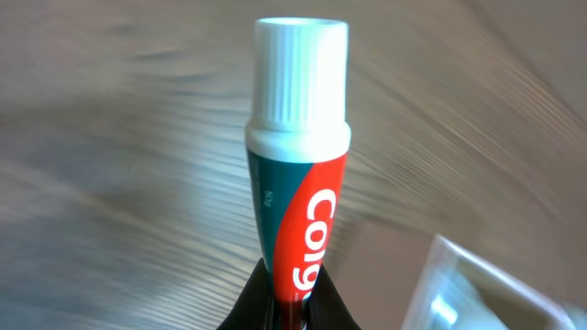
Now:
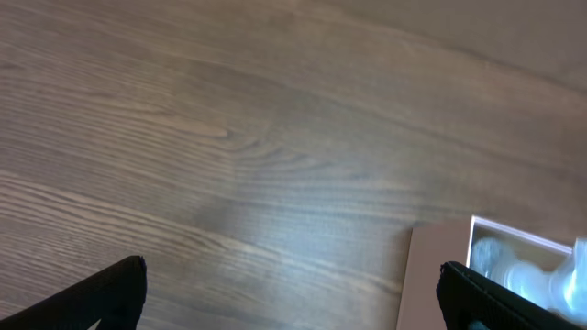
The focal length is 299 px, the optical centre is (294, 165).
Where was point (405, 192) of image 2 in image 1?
[362, 172]
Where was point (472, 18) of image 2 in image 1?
out of view
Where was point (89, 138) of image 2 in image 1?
out of view
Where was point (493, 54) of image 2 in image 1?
[503, 26]
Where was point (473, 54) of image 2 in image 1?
[484, 18]
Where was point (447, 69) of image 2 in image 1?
[451, 26]
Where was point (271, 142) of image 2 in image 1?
[197, 59]
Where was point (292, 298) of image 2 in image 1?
[182, 291]
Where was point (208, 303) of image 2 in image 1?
[41, 292]
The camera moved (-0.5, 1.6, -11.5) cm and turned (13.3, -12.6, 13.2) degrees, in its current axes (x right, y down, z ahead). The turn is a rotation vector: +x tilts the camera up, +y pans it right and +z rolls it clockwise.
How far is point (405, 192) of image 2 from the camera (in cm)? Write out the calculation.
Same point in image 1: (362, 172)
Lens distortion: small
Without the rotation = (362, 172) rotated by (-13.3, 12.6, -13.2) degrees = (447, 220)
Shift in x = 447 - 405 = 42 px
Pixels from centre = 447 - 294 = 153 px
Depth = (focal length × move right - pixels from centre × move ahead) / shift = (299 × (-0.5) - 153 × (-11.5)) / 42 = (-149.5 - (-1759.5)) / 42 = 1610 / 42 = 38.3 cm
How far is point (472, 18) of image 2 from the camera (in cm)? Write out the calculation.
Same point in image 1: out of view, so can't triangulate
Estimated depth ≈ 49.6 cm
